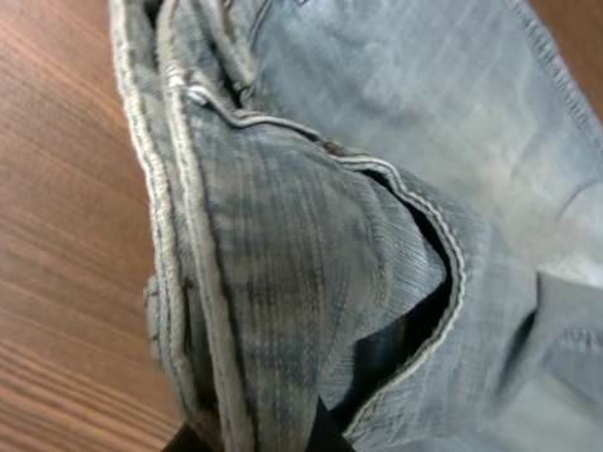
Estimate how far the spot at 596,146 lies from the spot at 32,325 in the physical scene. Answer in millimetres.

roughly 422 millimetres

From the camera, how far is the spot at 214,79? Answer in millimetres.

roughly 210 millimetres

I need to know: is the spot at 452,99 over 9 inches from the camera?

yes

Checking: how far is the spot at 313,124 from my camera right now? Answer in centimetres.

roughly 25.0 centimetres

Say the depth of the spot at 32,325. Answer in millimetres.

roughly 199 millimetres

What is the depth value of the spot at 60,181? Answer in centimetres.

roughly 19.5 centimetres

